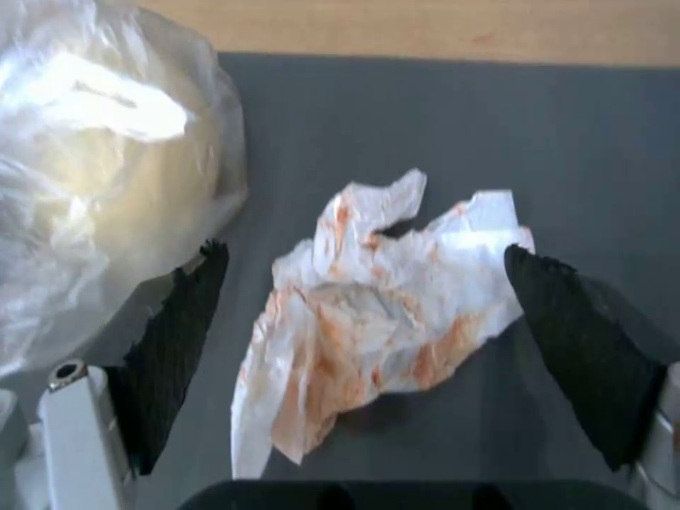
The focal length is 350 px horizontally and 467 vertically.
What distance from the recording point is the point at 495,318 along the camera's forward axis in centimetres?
11.6

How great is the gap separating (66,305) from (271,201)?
79mm

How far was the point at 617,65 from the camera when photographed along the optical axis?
173 mm

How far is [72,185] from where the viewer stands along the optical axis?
0.10 meters

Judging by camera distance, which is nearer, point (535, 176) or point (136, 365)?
point (136, 365)

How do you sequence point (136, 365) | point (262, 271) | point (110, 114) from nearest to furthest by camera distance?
point (136, 365) < point (110, 114) < point (262, 271)

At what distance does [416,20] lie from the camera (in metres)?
0.20

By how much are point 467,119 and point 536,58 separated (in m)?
0.05

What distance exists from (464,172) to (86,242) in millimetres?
143

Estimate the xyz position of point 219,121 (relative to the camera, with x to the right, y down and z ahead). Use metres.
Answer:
(-0.050, -0.039, 0.140)

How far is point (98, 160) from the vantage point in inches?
4.06

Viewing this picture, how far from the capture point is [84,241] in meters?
0.11

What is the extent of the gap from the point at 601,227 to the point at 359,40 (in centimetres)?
14.0

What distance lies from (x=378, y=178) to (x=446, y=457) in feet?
0.29

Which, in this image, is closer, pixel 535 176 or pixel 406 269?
pixel 406 269

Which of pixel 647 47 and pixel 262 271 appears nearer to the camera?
pixel 262 271

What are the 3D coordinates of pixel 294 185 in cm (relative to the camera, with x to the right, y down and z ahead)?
(-2.2, -2.2, 15.9)

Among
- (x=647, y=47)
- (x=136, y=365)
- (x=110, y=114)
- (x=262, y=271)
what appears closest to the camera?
(x=136, y=365)

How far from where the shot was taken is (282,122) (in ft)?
0.58

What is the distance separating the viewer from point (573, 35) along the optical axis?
0.19 m

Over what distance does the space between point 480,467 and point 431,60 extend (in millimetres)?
150

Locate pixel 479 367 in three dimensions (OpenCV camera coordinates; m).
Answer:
(0.047, 0.030, 0.119)

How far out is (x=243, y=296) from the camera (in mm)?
138
